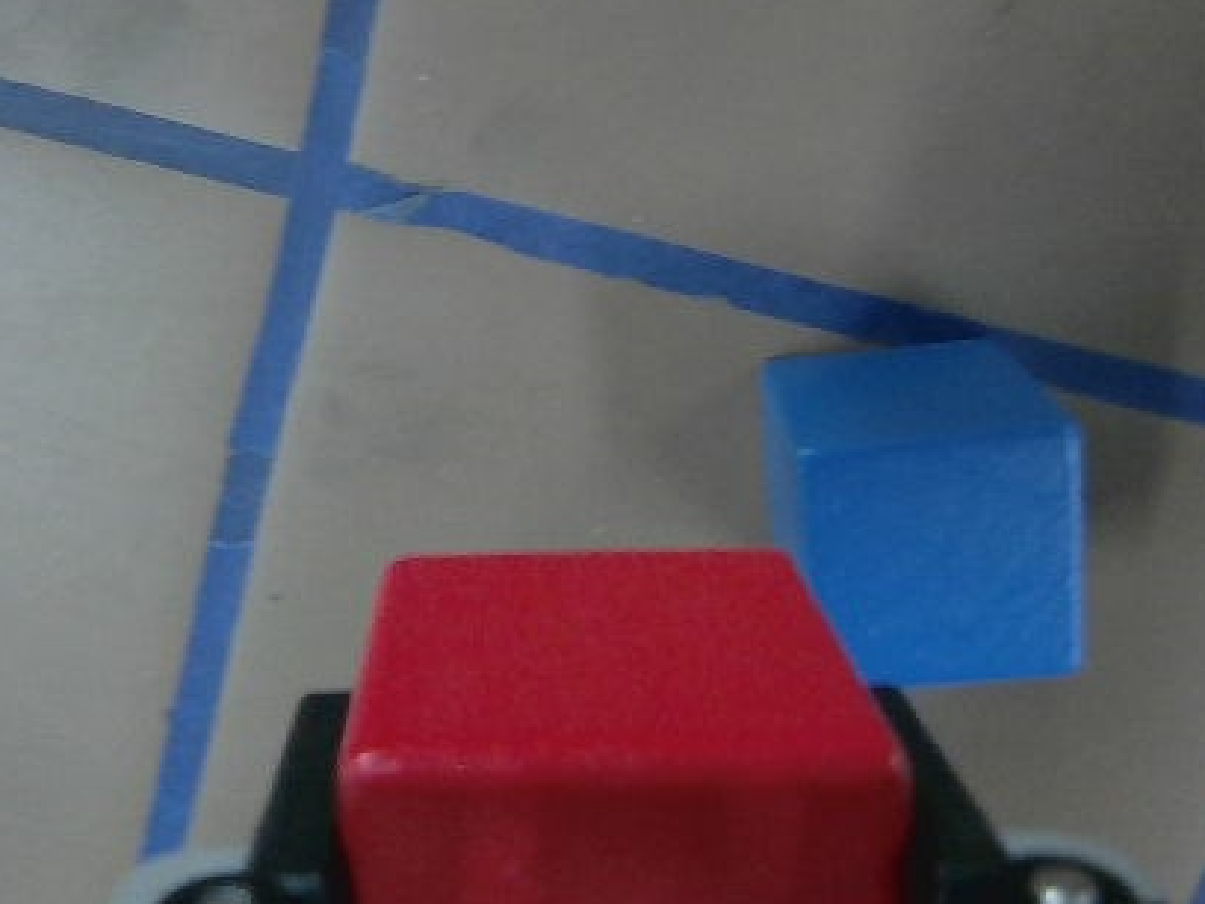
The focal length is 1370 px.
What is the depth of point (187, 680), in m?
0.309
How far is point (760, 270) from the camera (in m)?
0.279
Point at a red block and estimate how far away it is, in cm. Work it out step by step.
Position in the image: (624, 763)
Edge pixels: (341, 765), (905, 765)
Size in the image = 905 - 341 = 564 px
Actual size ≈ 5.1 cm
Distance from the camera = focal length × actual size / size in the image = 1370 × 5.1 / 564 = 12.4 cm
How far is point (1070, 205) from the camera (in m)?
0.273
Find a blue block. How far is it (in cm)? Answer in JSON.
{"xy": [919, 462], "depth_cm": 23.4}
